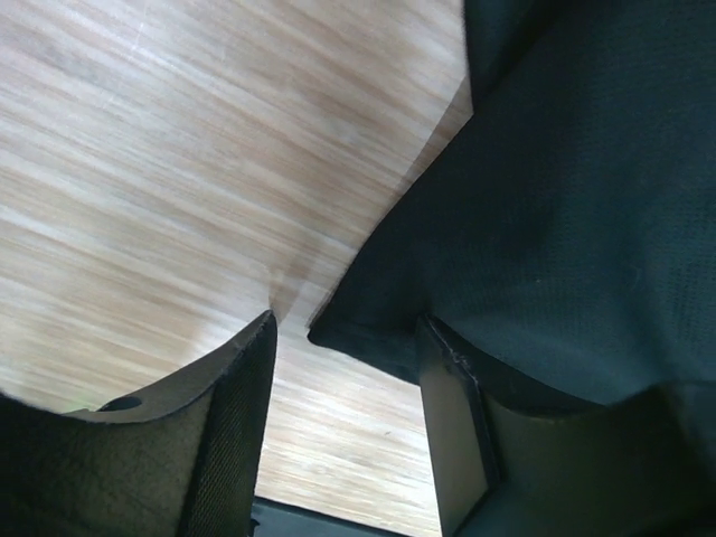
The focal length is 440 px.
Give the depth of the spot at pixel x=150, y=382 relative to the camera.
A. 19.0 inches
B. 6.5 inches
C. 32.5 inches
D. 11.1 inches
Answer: B
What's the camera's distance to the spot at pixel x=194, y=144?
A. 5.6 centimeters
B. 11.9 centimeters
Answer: B
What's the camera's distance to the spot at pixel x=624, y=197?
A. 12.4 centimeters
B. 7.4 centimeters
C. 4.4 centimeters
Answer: A
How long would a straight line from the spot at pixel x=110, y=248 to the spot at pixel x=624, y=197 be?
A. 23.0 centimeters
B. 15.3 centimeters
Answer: B
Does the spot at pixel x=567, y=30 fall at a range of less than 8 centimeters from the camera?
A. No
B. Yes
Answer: A
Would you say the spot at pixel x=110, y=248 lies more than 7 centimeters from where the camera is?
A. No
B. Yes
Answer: B
